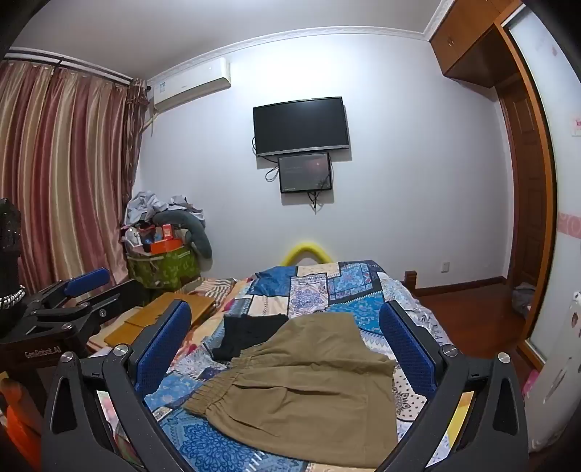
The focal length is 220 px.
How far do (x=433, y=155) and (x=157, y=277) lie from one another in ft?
8.31

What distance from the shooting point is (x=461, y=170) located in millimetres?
1445

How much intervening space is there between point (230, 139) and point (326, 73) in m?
1.03

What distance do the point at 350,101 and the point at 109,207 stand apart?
229.7cm

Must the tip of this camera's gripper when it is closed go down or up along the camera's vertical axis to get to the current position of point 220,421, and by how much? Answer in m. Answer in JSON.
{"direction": "down", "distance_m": 0.258}

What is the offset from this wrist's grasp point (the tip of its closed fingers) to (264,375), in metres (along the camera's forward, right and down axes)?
(0.261, -0.039, 0.232)

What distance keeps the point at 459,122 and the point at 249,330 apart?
2275mm

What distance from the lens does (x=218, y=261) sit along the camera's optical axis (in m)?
2.04

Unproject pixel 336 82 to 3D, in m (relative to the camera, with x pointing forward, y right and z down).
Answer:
(1.508, 0.445, -1.328)

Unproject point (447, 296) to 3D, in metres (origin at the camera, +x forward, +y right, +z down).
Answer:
(1.624, 1.505, 0.512)

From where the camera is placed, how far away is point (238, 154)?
1804mm

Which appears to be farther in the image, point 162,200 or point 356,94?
point 162,200

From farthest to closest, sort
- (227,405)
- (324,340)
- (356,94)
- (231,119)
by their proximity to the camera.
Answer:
(231,119) → (356,94) → (324,340) → (227,405)

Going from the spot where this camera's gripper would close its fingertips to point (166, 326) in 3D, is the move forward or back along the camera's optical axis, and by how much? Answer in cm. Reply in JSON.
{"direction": "back", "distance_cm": 3.6}

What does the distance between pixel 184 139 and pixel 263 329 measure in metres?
1.92

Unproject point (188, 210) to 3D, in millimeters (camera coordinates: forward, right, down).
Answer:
(1879, -856, -276)

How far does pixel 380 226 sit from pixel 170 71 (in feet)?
8.74

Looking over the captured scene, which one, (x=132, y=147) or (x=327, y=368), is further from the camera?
(x=132, y=147)

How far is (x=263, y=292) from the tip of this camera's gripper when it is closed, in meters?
0.89

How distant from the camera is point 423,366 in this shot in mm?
71

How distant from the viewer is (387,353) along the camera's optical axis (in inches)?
20.97

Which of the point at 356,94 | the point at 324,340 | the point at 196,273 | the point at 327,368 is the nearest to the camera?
the point at 327,368

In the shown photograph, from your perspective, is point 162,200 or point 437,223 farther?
point 162,200

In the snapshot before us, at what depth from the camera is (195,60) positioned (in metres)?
1.63

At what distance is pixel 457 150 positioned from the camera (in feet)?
4.64

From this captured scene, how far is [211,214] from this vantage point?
196.1cm

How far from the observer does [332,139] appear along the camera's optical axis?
1566mm
